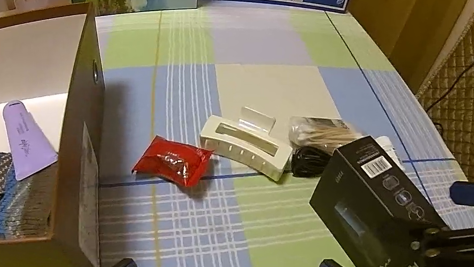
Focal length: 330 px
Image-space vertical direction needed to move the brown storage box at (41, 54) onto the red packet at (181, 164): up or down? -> Down.
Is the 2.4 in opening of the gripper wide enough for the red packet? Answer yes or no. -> Yes.
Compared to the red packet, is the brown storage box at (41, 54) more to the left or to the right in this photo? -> Left.
